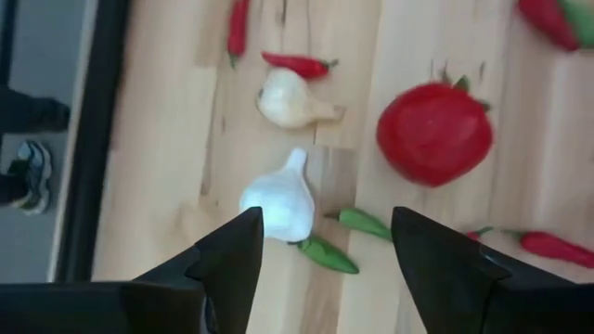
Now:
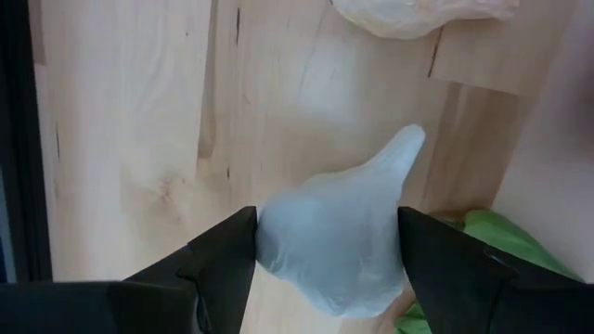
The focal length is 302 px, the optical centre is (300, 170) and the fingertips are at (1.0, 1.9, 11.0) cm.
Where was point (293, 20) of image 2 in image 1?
[250, 124]
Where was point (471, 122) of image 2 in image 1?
[336, 163]
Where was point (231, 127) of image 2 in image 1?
[219, 177]
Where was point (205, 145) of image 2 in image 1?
[205, 187]
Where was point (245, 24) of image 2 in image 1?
[227, 125]
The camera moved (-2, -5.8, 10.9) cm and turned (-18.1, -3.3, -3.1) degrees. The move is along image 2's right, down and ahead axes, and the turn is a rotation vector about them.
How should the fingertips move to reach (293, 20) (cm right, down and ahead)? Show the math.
In image 1: (250, 124)
Lens distortion: small
Without the rotation = (250, 124) rotated by (18.1, 3.3, 3.1) degrees = (269, 16)
Parallax in x = 269 − 293 = -24 px
Pixels from centre = 269 − 300 = -31 px
Depth = (focal length × move right − pixels from centre × move ahead) ÷ parallax = (302 × (-2) − (-31) × 10.9) ÷ (-24) = (-604 − (-337.9)) ÷ (-24) = -266.1 ÷ (-24) = 11.1 cm
Right of the camera = (x − centre x) × depth ÷ focal length = (293 − 300) × 11.1 ÷ 302 = -0.3 cm
Down from the camera = (y − centre y) × depth ÷ focal length = (20 − 170) × 11.1 ÷ 302 = -5.5 cm
From the fingertips = (right, down, depth) − fingertips = (-0.3, -5.5, 11.1) − (1.0, 1.9, 11.0) = (-1.3, -7.4, 0.1) cm
Would the fingertips close on that exact spot? no
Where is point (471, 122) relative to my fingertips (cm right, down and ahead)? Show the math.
In image 1: (336, 163)
Lens distortion: small
Without the rotation = (336, 163) rotated by (18.1, 3.3, 3.1) degrees = (360, 66)
Parallax in x = 360 − 471 = -111 px
Pixels from centre = 360 − 300 = 60 px
Depth = (focal length × move right − pixels from centre × move ahead) ÷ parallax = (302 × (-2) − 60 × 10.9) ÷ (-111) = (-604 − 654) ÷ (-111) = -1258 ÷ (-111) = 11.3 cm
Right of the camera = (x − centre x) × depth ÷ focal length = (471 − 300) × 11.3 ÷ 302 = 6.4 cm
Down from the camera = (y − centre y) × depth ÷ focal length = (122 − 170) × 11.3 ÷ 302 = -1.8 cm
From the fingertips = (right, down, depth) − fingertips = (6.4, -1.8, 11.3) − (1.0, 1.9, 11.0) = (5.4, -3.7, 0.3) cm
Would the fingertips close on that exact spot? no
